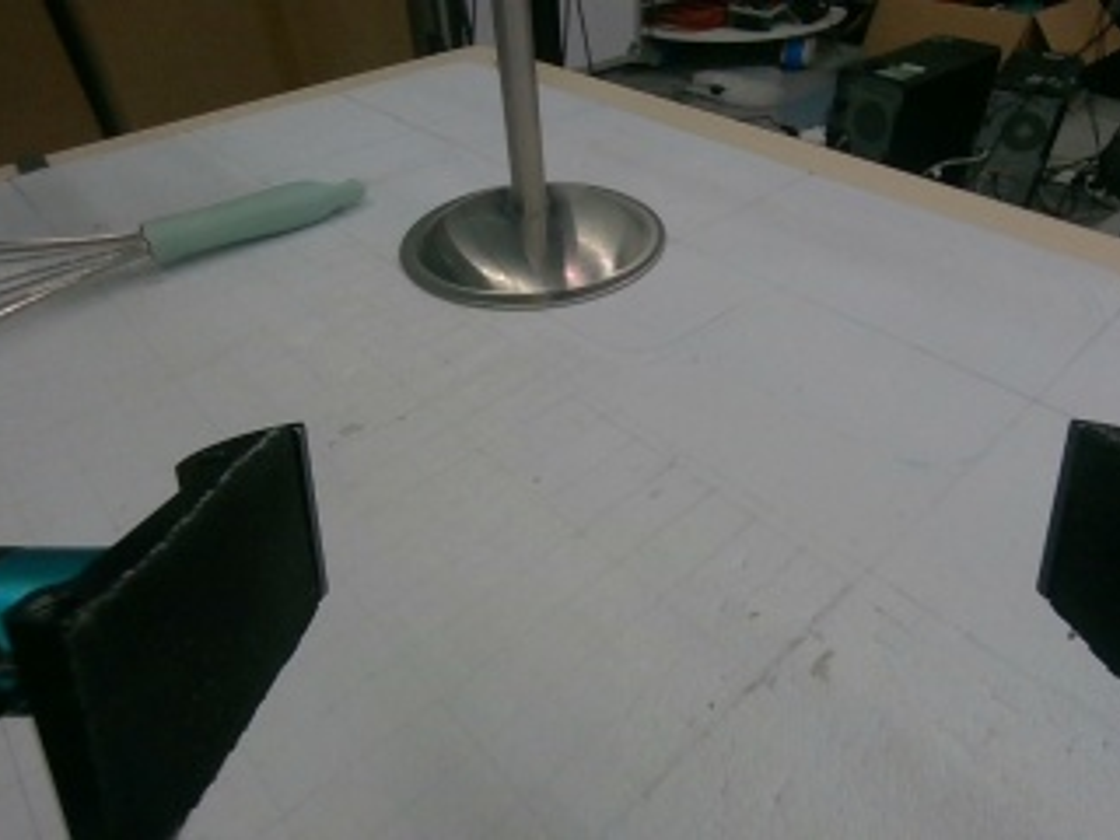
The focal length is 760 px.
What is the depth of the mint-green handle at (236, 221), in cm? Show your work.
Actual size ≈ 12.3 cm
Opposite edges: (152, 245), (361, 187)
Size in pixels = √((361 − 152)² + (245 − 187)²) = 217 px
Depth = focal length × actual size / size in pixels = 760 × 12.3 / 217 = 43.1 cm
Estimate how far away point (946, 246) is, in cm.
41.2
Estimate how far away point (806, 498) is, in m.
0.27
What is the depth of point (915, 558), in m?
0.25
